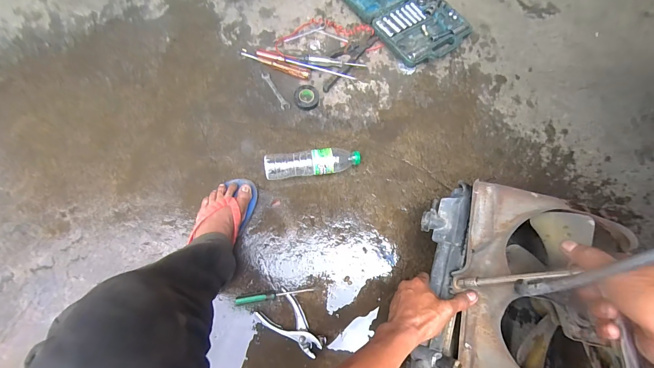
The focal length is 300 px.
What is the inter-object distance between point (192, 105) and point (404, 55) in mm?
555

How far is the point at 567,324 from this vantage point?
424 mm

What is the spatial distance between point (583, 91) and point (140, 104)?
1.152 metres

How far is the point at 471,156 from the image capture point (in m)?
0.742

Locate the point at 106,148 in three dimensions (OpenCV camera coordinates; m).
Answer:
(-0.533, -0.086, 0.724)

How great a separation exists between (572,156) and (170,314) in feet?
2.995

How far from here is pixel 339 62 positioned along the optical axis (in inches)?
30.85

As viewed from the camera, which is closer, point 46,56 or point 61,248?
point 61,248

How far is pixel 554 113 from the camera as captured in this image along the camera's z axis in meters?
0.780

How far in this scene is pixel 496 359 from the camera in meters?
0.446

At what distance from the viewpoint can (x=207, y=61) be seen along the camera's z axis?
0.792m

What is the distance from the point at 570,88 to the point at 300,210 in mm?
789

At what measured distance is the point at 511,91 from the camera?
0.801 m

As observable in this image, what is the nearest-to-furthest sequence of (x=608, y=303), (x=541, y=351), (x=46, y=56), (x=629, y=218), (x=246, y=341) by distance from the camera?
1. (x=608, y=303)
2. (x=541, y=351)
3. (x=246, y=341)
4. (x=629, y=218)
5. (x=46, y=56)

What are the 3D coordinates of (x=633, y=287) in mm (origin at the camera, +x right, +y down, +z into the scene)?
(280, 94, 274)

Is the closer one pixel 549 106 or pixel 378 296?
pixel 378 296

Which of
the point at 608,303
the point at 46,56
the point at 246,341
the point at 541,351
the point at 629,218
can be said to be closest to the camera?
the point at 608,303

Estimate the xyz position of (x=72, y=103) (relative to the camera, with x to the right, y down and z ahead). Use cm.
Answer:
(-64.9, -20.7, 76.4)

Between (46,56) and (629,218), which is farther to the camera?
(46,56)

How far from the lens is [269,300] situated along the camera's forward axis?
62.4 centimetres

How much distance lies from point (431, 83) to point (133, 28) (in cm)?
82.2

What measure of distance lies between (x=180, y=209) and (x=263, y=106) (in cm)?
31.9

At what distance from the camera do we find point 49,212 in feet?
2.171
